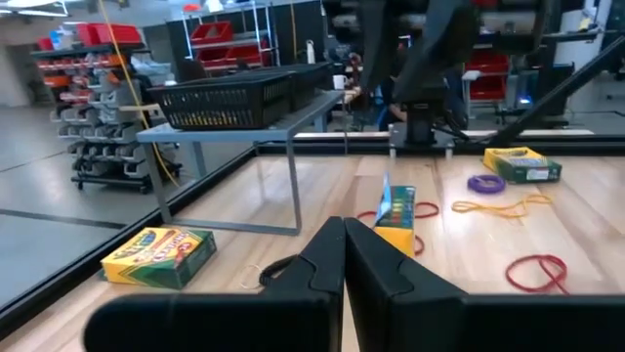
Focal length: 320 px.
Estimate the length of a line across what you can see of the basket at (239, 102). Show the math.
Real size ≈ 15.6 cm
Opposite edges: (159, 105), (289, 100)
Size in the image = √((289 - 159)² + (105 - 100)²) = 130 px
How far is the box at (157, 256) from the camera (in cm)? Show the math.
Real size ≈ 10.5 cm
Opposite edges: (110, 254), (206, 260)
Size in the image = √((206 - 110)² + (260 - 254)²) = 96 px
Distance = focal length · real size / size in the image = 320 · 10.5 / 96 = 35.0 cm
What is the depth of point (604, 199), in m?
0.413
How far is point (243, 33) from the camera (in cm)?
433.9
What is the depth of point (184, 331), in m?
0.036
